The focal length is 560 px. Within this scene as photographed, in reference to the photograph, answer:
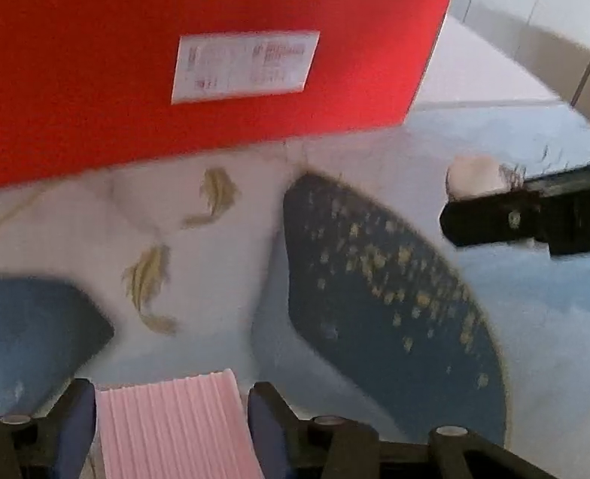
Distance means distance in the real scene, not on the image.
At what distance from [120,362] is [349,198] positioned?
6.33 inches

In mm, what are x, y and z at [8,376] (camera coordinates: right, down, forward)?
(-105, 51, 186)

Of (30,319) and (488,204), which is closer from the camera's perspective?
(488,204)

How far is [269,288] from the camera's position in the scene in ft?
0.821

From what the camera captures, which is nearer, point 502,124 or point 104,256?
point 104,256

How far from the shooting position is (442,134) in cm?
39.6

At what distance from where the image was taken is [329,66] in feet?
1.016

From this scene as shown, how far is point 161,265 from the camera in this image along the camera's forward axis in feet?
0.802

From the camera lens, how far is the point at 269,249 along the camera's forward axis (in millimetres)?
269

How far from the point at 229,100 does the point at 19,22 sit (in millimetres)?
120

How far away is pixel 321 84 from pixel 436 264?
118mm

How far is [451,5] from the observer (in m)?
2.421

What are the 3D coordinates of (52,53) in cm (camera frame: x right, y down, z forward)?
(-10.0, -8.1, 21.5)

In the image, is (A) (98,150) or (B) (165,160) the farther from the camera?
(B) (165,160)

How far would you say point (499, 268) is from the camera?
0.303 metres

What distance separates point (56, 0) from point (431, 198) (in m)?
0.232

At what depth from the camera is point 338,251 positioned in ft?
0.916

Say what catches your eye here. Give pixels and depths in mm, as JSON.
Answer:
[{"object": "open red box", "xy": [177, 80], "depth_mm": 263}]
